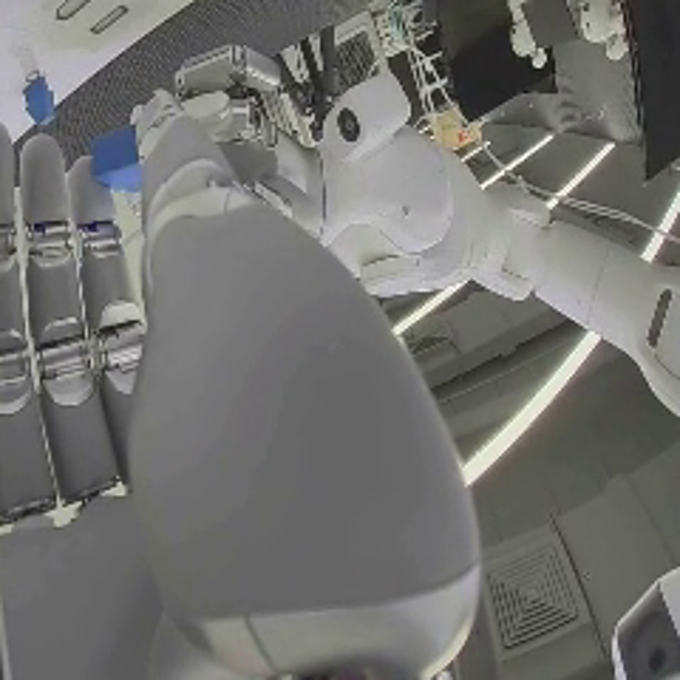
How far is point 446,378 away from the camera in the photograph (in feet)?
12.72

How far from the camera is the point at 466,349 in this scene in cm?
382.8

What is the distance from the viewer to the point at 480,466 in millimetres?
1876

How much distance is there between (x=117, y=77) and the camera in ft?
0.88

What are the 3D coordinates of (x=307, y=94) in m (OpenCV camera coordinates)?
(-0.046, -0.396, 0.721)

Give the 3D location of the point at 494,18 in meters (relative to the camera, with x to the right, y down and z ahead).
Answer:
(1.290, -1.745, 2.403)

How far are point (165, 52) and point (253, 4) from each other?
0.313ft

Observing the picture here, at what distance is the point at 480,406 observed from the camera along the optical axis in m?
3.21

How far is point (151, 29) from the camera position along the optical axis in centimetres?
22.5

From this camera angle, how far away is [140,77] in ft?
1.01

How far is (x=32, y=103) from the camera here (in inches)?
6.74

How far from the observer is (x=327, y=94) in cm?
70.9

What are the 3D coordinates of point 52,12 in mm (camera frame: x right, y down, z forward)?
(-129, -128, 116)

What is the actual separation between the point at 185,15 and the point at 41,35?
0.467ft
